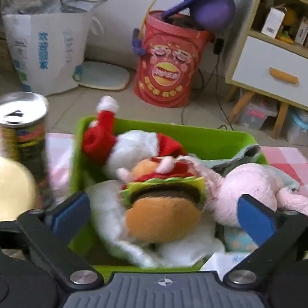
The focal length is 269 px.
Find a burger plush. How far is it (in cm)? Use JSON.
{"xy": [165, 206], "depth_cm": 20.7}
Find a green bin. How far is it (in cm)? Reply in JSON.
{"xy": [201, 137], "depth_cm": 36.9}
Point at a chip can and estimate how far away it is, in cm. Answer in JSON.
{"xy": [23, 140], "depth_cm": 20.9}
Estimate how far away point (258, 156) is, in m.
0.32
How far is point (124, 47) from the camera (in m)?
1.20
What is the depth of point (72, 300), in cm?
5.0
